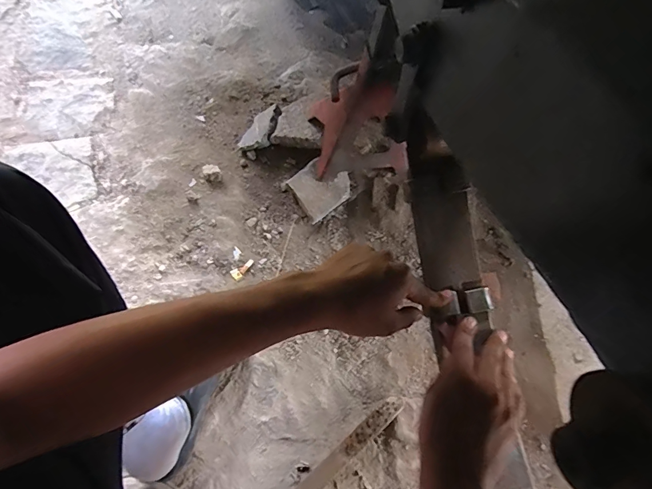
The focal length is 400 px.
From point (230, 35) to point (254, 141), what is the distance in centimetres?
31.2

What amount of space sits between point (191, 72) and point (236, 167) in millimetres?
255

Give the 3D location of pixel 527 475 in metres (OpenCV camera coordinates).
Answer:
(0.212, 0.243, 0.418)

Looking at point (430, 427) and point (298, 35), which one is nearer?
point (430, 427)

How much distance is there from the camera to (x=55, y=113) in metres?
0.818

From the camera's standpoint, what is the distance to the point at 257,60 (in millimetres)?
890

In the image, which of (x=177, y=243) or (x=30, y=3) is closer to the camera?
(x=177, y=243)

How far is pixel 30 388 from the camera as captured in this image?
0.843 feet

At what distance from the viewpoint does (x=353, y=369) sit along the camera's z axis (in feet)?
2.207

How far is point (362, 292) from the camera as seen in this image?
354mm

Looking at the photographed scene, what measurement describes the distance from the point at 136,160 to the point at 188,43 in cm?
30.8

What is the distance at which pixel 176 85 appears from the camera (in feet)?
2.824

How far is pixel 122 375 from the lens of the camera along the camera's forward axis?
287 mm

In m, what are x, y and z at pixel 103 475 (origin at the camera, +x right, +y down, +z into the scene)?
(-0.240, 0.248, 0.428)

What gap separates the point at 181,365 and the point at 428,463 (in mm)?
233

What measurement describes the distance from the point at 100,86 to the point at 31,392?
78.0cm

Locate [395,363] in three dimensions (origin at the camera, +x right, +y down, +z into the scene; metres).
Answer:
(0.117, 0.200, 0.668)

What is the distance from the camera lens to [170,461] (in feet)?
1.847

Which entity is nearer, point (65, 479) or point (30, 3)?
point (65, 479)

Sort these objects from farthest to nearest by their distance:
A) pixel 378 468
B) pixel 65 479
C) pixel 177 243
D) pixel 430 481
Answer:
pixel 177 243
pixel 378 468
pixel 65 479
pixel 430 481

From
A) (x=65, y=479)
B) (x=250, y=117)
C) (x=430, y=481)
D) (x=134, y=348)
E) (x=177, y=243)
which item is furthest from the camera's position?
(x=250, y=117)

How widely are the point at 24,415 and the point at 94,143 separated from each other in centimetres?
67.4

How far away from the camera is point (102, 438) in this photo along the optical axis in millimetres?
434
